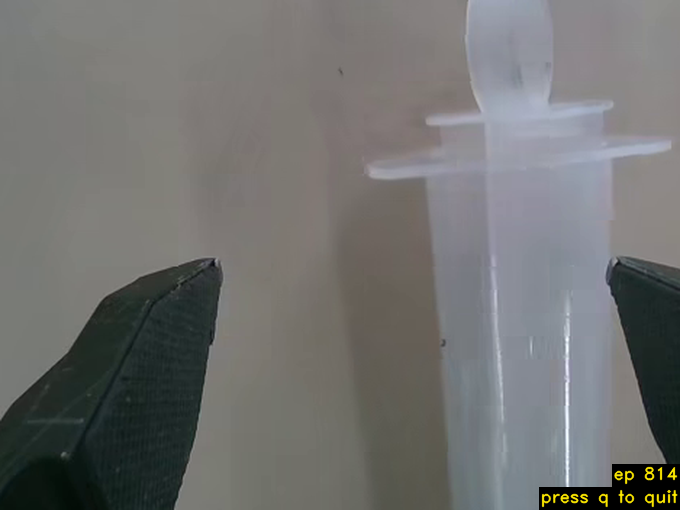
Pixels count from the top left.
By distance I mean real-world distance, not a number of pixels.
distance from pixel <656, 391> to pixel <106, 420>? About 75 millimeters.
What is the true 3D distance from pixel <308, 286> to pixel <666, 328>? About 76 millimeters.
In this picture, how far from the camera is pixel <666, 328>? About 80 millimeters.
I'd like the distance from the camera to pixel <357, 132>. About 127 millimeters.
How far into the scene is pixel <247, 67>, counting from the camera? About 124 millimeters.
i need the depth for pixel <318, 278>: About 132 millimeters.
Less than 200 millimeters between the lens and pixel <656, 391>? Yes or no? Yes.
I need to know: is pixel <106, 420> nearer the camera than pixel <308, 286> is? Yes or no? Yes.
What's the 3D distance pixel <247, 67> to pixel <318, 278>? About 50 millimeters.
